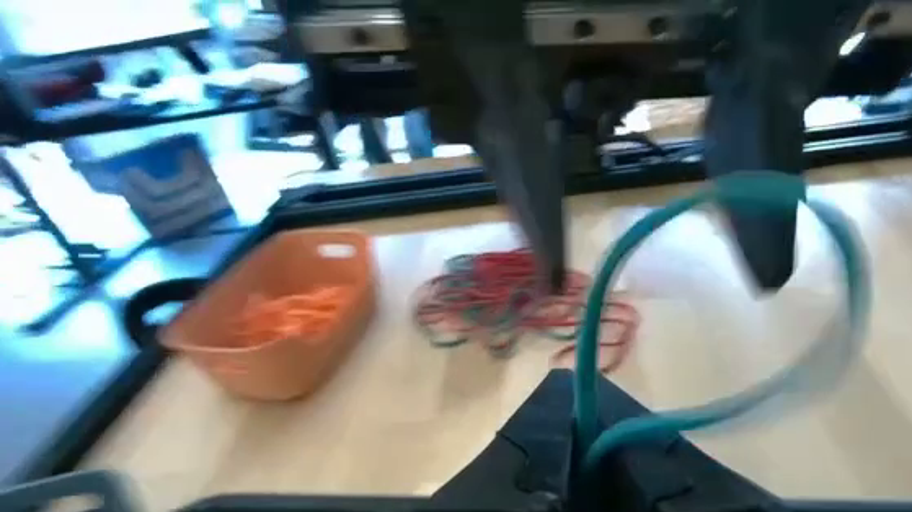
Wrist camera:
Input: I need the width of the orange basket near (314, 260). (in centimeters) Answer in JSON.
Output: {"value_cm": 15.8}
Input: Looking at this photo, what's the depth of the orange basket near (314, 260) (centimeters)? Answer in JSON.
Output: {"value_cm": 47.1}
